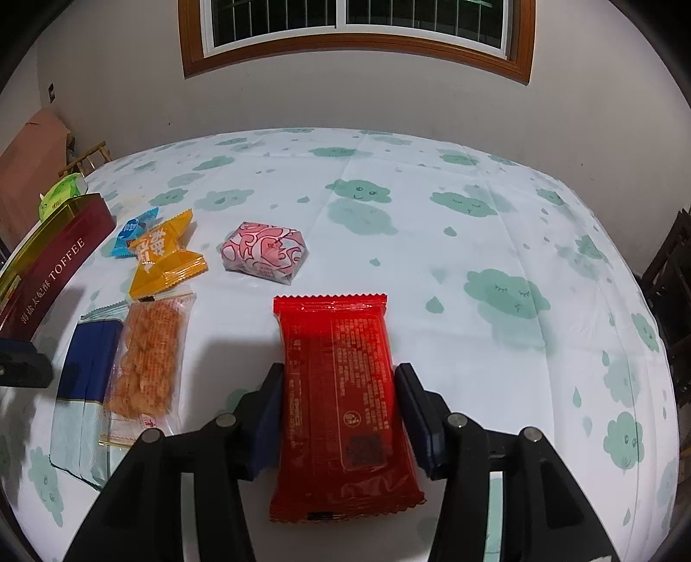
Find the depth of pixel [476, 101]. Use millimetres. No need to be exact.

Maybe 726mm.

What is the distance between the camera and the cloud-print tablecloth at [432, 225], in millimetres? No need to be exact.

That's 210mm.

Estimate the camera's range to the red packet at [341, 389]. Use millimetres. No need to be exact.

Roughly 107mm.

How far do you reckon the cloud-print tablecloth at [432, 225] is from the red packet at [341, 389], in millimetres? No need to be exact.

Roughly 164mm in a straight line.

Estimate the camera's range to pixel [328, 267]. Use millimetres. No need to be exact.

About 176mm from the camera.

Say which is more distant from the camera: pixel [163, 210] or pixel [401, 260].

Pixel [163, 210], it's more distant.

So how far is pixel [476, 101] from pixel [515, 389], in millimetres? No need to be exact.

~1117mm

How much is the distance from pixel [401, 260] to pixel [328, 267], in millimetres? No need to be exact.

About 51mm apart.

